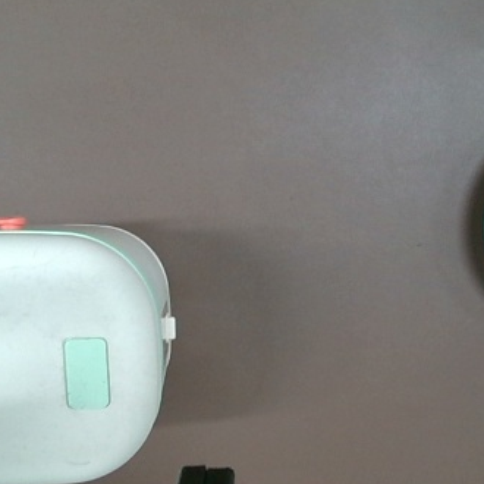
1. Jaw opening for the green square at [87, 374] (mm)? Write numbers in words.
twenty-six millimetres
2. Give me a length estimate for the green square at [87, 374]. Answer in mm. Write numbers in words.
forty-four millimetres
